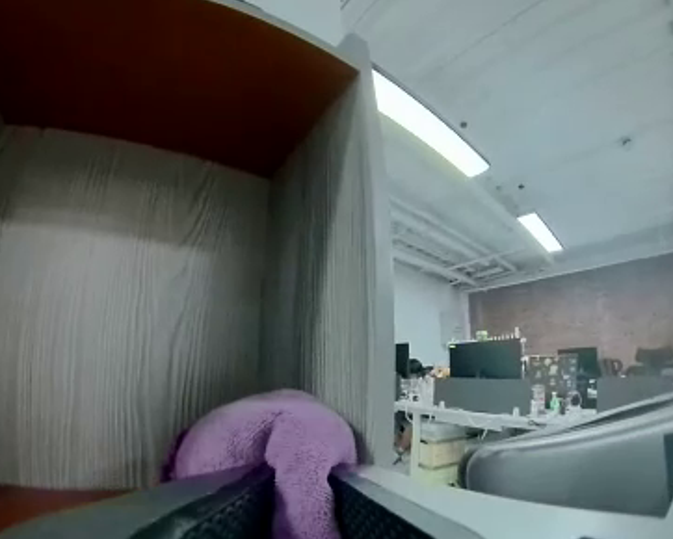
Q1. Give the pixel coordinates of the cloth. Answer unknown if you can't see it.
A1. x=266, y=452

